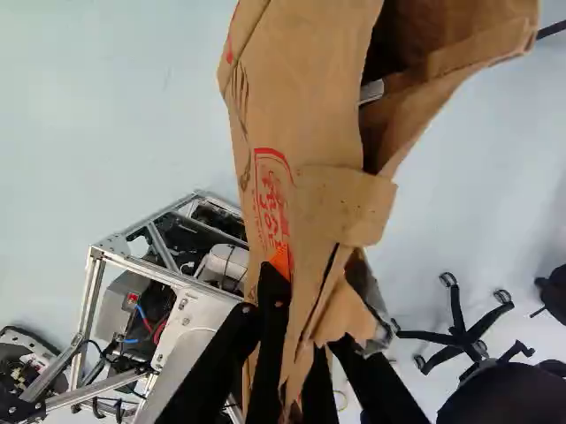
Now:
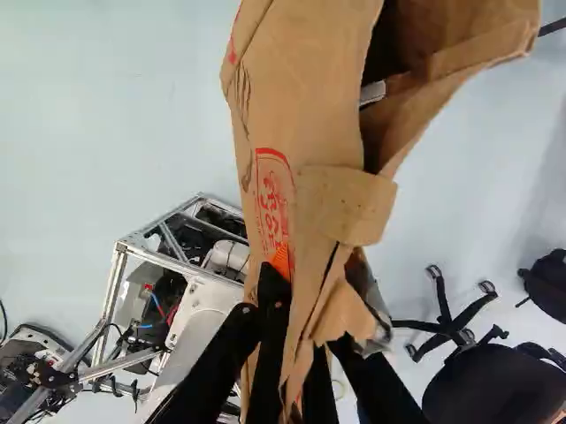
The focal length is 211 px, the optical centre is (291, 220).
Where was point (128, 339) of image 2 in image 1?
[112, 354]
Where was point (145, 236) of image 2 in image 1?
[128, 239]
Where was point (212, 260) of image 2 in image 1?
[208, 267]
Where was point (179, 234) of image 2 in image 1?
[171, 236]
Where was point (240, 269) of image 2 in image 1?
[239, 279]
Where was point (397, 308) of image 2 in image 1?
[407, 318]
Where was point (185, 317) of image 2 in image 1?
[173, 336]
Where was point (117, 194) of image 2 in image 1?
[107, 189]
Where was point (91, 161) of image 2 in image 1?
[79, 152]
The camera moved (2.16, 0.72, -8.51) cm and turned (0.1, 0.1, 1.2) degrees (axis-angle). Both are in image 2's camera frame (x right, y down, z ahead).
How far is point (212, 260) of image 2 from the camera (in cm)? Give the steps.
In image 1: (208, 267)
Lens distortion: small
With the camera's turn undone = (208, 267) rotated by (-0.1, -0.1, -1.2) degrees = (209, 269)
Disparity in y = 269 - 260 = 9 px, too small to triangulate
Depth: about 61.6 cm
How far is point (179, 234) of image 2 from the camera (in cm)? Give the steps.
In image 1: (171, 236)
Lens distortion: small
With the camera's turn undone = (171, 236) rotated by (-0.1, -0.1, -1.2) degrees = (171, 239)
Disparity in x = 171 - 179 = -8 px, too small to triangulate
Depth: about 62.9 cm
